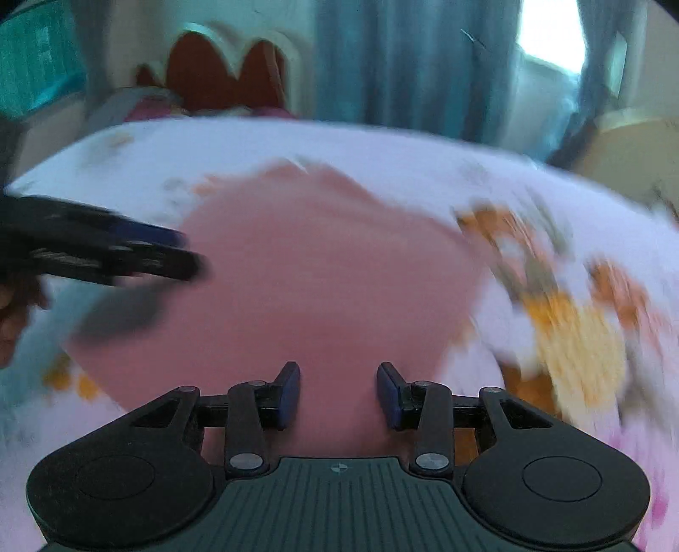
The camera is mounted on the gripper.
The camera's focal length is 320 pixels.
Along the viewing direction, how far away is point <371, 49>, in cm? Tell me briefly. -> Along the camera's viewing axis, point <371, 49> is 101.1 cm out.
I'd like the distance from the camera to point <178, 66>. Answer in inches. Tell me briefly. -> Relative to the camera, point <178, 66> sits at a depth of 55.2 in.
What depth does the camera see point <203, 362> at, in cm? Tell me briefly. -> Point <203, 362> lies at roughly 17.5 cm from the camera.
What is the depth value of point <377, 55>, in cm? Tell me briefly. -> Along the camera's viewing axis, point <377, 55> is 102.2 cm out.
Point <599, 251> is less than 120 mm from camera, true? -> no
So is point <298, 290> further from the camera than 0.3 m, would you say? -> no
